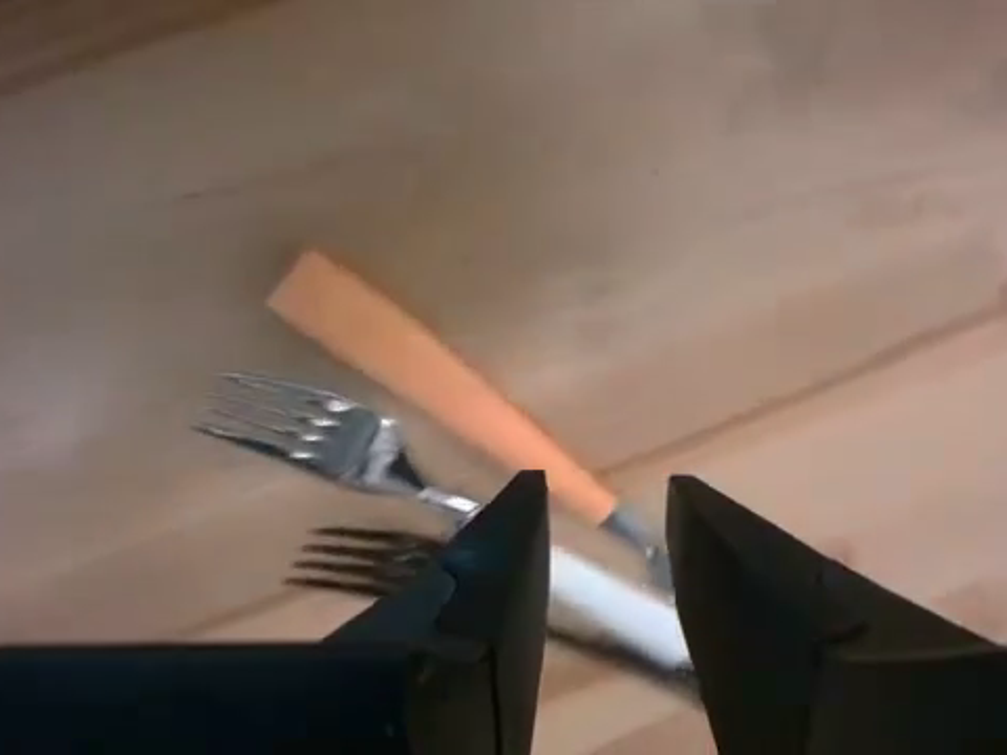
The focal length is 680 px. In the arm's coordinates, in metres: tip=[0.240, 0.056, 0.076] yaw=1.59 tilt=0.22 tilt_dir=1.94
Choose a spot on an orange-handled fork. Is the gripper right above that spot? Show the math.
Orange-handled fork: at (431, 378)
Going straight down, the gripper lands at: (520, 371)
Offset right in the picture: about -0.024 m
Offset up in the picture: about 0.000 m
Picture right, in the arm's axes = (cos(yaw), sin(yaw)) = (cos(1.59), sin(1.59)) = (-0.019, 1.000)
Picture up, in the arm's axes = (-sin(yaw), cos(yaw)) = (-1.000, -0.019)
Move = offset right * picture right + offset up * picture up = -0.024 * (-0.019, 1.000) + 0.000 * (-1.000, -0.019) = (0.000, -0.024) m
Goal = tip + move = (0.240, 0.056) + (0.000, -0.024) = (0.240, 0.032) m
Length of the move = sqrt(0.000^2 + (-0.024)^2) = 0.024 m
Lined up (within 0.02 m)? 0.024 >= 0.02, so no
